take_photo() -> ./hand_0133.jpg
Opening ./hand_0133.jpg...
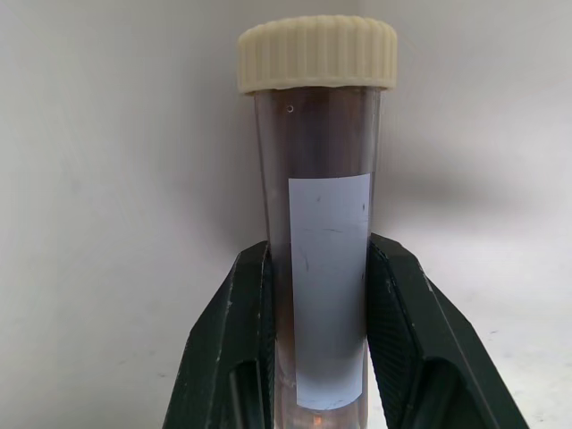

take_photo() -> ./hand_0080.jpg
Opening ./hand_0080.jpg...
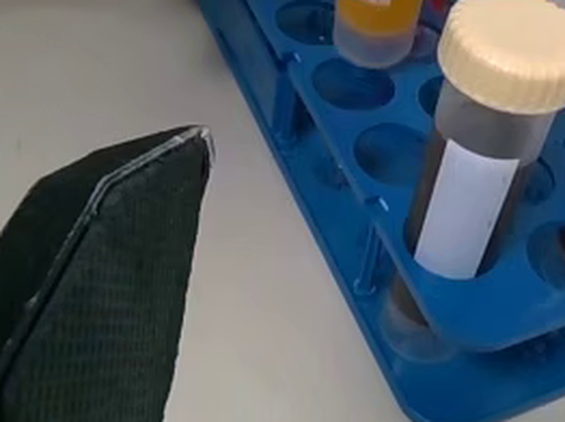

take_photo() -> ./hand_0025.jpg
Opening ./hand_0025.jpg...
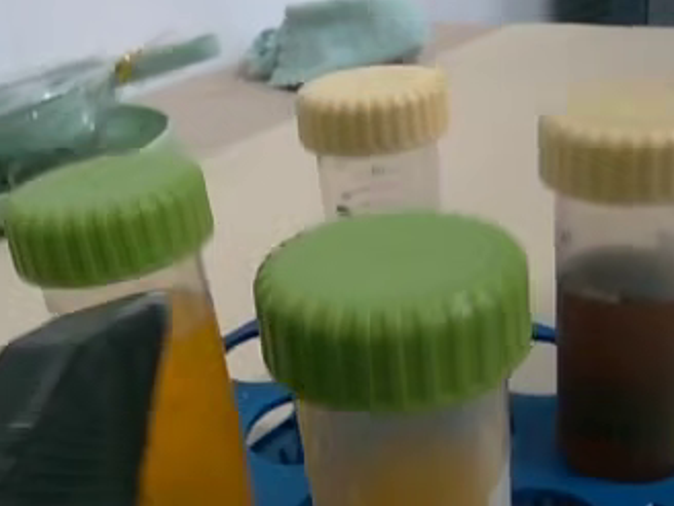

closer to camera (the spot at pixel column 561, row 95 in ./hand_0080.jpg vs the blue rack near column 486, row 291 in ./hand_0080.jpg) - the spot at pixel column 561, row 95 in ./hand_0080.jpg
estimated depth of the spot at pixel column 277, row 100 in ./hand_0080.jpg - 29.8 centimetres
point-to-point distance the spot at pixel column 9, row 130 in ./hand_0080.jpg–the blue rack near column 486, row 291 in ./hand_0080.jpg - 17.8 centimetres
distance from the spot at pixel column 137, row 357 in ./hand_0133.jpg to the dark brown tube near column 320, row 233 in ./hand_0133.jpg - 8.5 centimetres
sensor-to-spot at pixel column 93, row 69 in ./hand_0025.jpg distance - 51.8 centimetres
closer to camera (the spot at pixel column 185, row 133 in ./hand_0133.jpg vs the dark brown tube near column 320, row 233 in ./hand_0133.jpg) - the dark brown tube near column 320, row 233 in ./hand_0133.jpg
